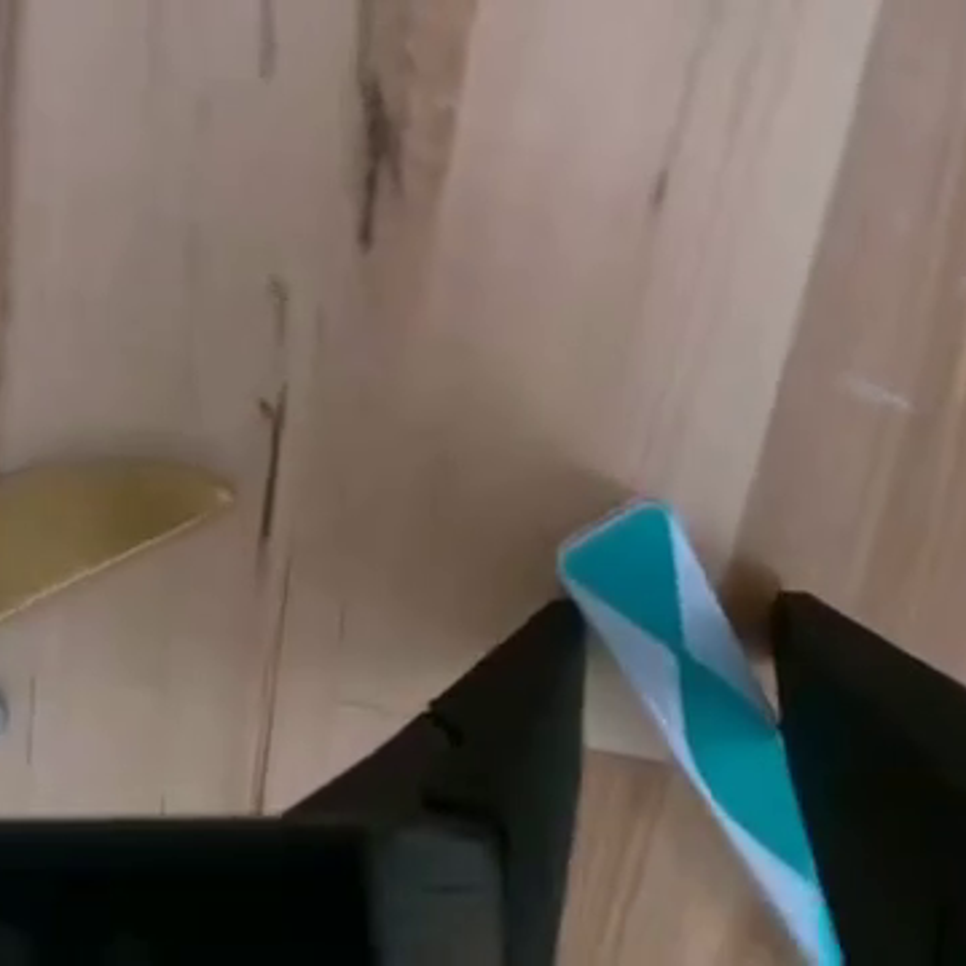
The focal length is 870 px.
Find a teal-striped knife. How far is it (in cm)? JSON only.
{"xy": [690, 682], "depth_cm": 9.8}
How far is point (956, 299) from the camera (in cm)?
10.5
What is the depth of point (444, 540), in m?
0.107
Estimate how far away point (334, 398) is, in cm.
10.2
